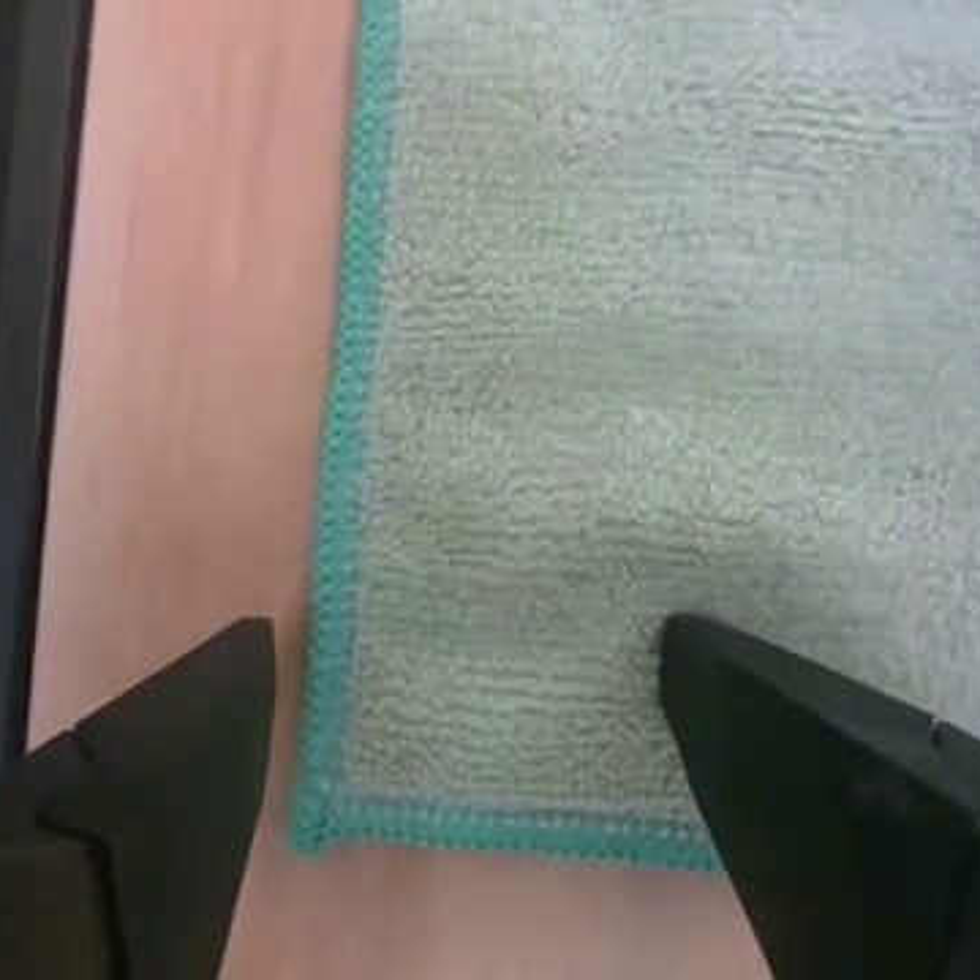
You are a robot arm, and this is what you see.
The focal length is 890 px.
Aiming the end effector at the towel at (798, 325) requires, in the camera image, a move up.
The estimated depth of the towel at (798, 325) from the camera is 105 mm.
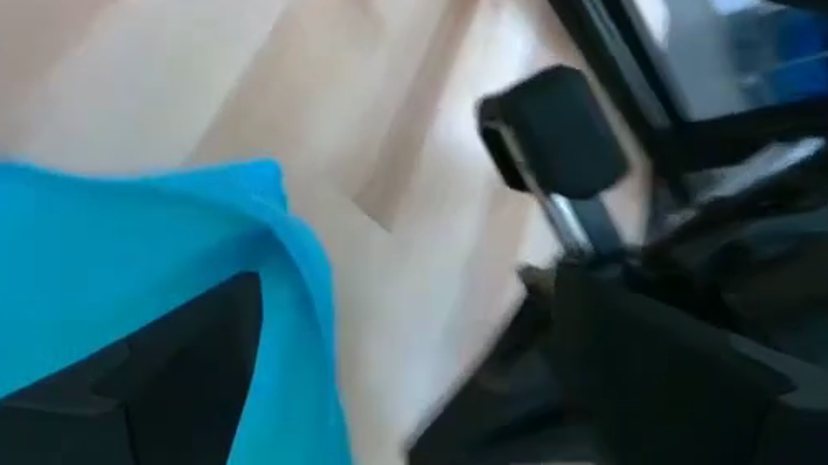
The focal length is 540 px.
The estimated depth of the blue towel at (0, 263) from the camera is 133 mm.
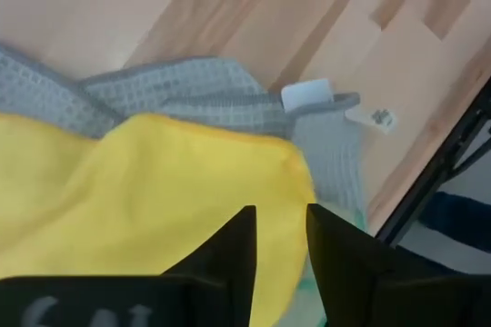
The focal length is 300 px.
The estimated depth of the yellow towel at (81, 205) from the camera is 148 mm.
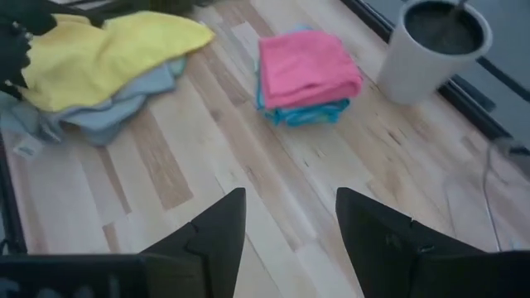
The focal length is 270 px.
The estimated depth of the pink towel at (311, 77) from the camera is 421 mm.
